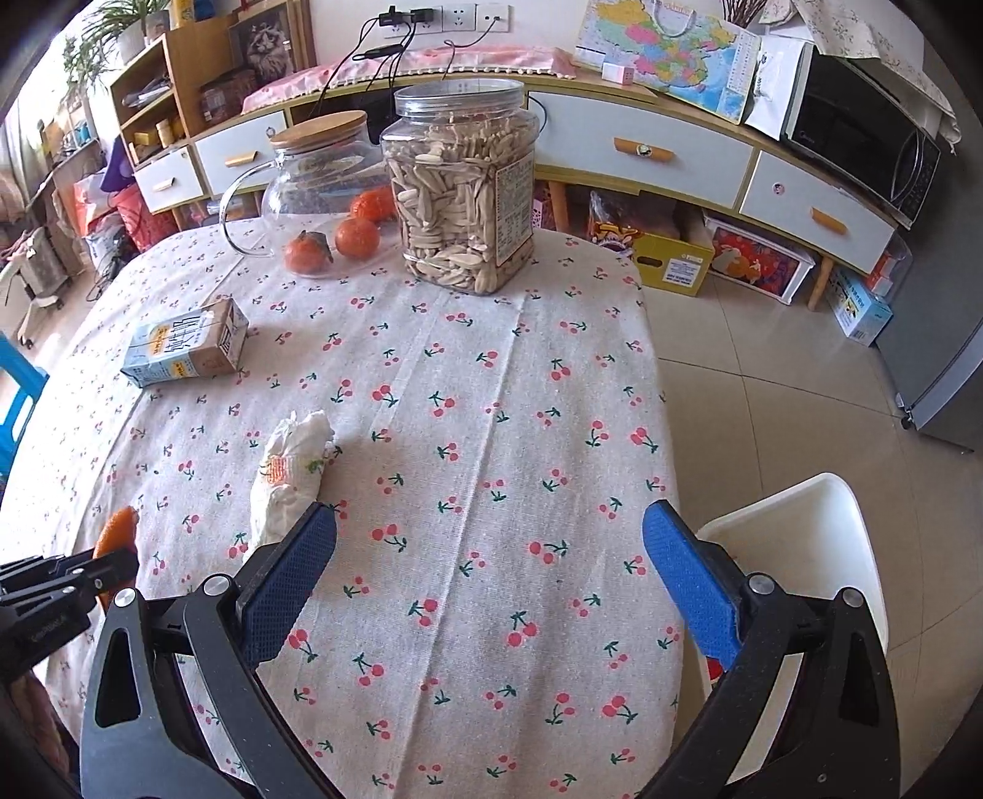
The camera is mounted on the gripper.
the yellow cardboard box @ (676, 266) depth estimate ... 28 in
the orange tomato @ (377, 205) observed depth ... 11 in
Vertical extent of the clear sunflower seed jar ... 6 in
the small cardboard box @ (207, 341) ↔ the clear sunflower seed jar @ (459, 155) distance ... 8 in
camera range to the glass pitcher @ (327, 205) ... 10 in
